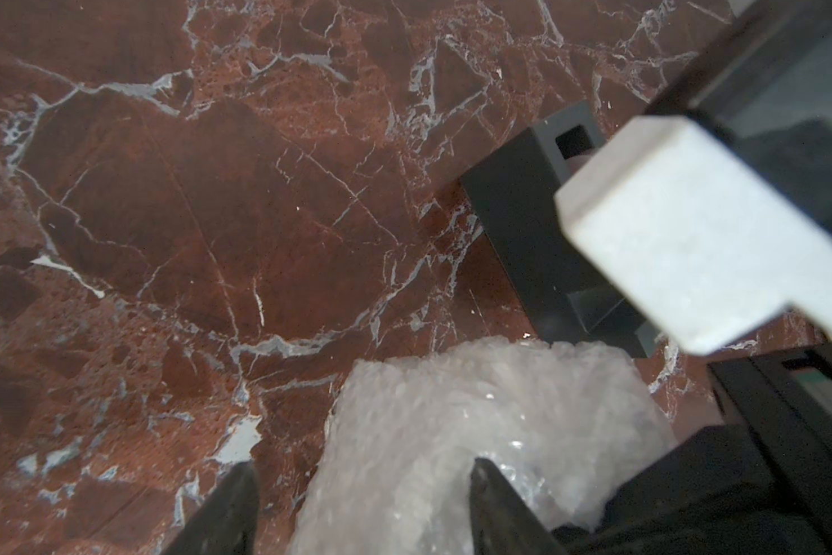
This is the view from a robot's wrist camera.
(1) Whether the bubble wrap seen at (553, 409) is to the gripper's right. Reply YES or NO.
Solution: YES.
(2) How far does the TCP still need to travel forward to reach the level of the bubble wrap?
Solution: Approximately 2.2 cm.
